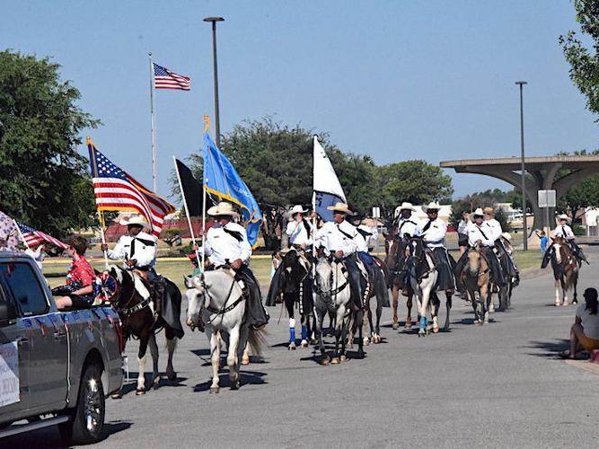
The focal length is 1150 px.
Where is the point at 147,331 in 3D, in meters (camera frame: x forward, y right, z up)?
(16.53, -2.17, -1.54)

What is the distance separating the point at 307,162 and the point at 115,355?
66.5 meters

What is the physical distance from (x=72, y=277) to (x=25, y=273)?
18.1 feet

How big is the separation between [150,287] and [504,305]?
629 inches

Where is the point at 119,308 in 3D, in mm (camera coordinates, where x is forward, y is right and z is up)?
(16145, -2511, -1174)

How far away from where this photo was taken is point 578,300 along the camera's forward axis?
33.5m

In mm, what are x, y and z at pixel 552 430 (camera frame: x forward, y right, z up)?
(11457, 2520, -2051)

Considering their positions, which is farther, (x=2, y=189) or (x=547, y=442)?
(x=2, y=189)

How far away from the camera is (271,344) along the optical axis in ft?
75.4

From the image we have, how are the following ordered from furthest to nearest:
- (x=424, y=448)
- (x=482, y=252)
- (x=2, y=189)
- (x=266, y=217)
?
(x=266, y=217) → (x=2, y=189) → (x=482, y=252) → (x=424, y=448)

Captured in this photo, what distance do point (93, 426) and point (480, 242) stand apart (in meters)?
16.2

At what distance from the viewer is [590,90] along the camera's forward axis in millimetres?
16983

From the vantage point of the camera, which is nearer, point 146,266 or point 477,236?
point 146,266

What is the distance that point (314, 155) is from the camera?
69.8 feet

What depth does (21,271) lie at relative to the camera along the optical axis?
1079cm

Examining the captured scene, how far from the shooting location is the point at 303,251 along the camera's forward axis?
21047 mm

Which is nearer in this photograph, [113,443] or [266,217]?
[113,443]

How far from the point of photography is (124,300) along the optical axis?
1616 cm

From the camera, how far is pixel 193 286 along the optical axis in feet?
51.3

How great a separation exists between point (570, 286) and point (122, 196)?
56.4 ft

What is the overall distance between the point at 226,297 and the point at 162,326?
148cm

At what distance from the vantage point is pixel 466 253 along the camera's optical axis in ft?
86.7

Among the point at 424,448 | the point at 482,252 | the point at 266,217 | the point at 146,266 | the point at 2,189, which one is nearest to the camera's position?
the point at 424,448
